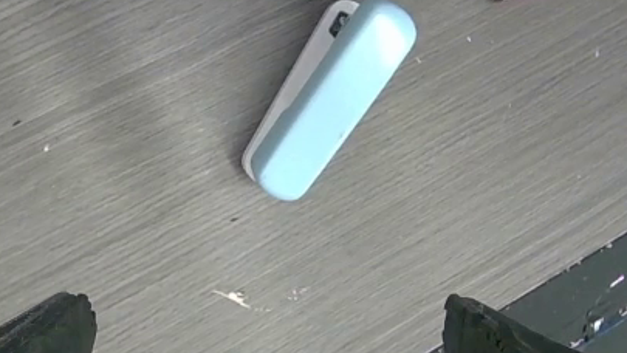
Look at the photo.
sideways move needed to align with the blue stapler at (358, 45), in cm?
right: 4.0 cm
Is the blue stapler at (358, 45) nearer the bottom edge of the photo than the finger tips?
no
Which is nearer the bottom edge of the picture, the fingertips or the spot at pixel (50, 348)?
the spot at pixel (50, 348)
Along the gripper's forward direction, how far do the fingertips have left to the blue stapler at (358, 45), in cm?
15.1 cm
